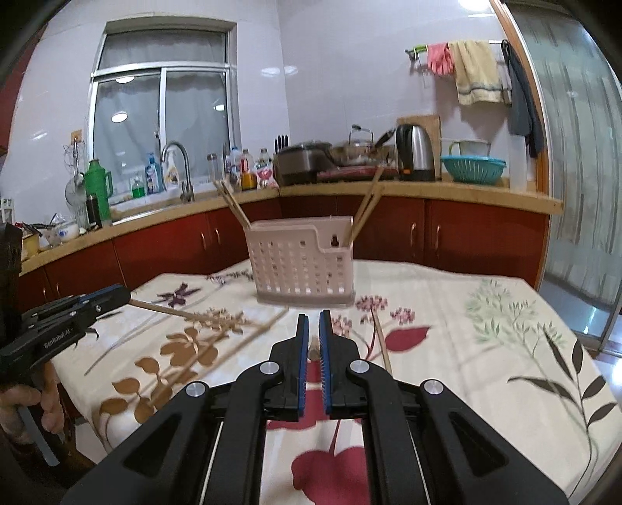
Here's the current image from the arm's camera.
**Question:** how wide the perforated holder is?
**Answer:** approx. 7.2in

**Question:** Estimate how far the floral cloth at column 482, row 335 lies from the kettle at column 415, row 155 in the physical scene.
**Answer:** approx. 27.3in

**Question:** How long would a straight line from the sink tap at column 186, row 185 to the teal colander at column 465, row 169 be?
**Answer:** approx. 55.2in

